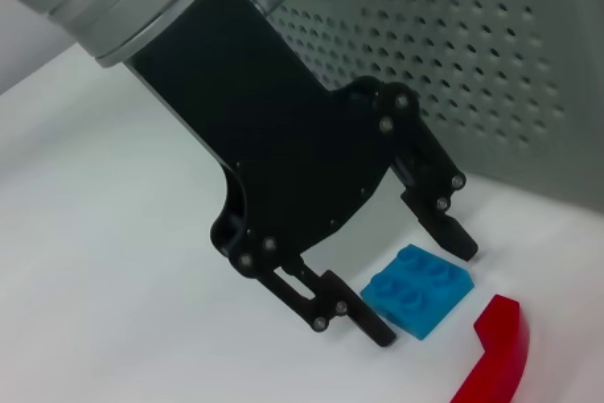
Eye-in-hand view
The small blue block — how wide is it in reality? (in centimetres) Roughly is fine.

3 centimeters

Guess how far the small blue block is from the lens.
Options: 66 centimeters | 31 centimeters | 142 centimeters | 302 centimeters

31 centimeters

